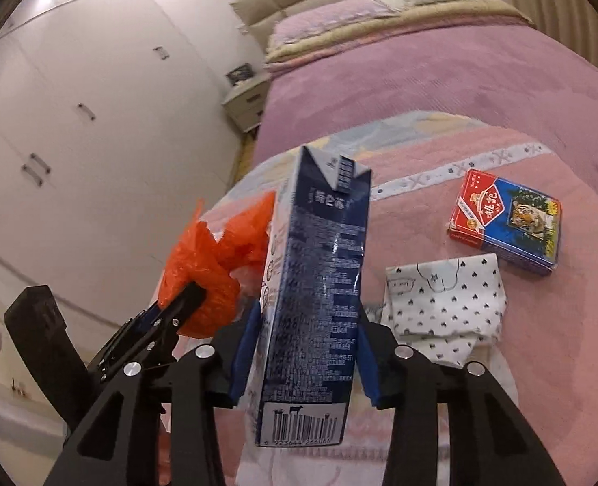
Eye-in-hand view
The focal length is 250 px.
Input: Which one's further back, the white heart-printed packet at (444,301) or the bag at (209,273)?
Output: Farther: the bag
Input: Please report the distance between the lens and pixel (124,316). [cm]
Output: 82.4 cm or so.
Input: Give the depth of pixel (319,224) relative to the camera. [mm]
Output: Roughly 106 mm from the viewpoint.
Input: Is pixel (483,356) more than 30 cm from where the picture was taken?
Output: no
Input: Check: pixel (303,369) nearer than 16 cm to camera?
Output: yes
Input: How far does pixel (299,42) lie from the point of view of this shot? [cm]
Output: Close to 104.8 cm.
